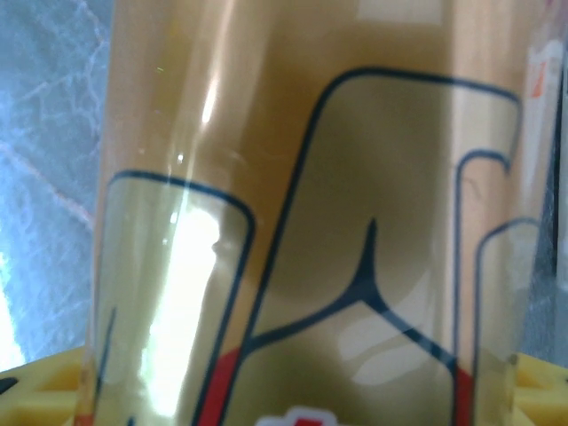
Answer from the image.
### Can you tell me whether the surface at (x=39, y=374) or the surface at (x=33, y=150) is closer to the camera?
The surface at (x=39, y=374) is closer to the camera.

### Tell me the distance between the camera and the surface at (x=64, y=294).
Somewhere near 9.1 cm.

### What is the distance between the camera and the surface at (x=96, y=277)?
Estimated at 8.6 cm.

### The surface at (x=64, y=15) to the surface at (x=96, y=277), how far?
I'd say 6.4 cm.

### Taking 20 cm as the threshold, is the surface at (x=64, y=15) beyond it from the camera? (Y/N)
N

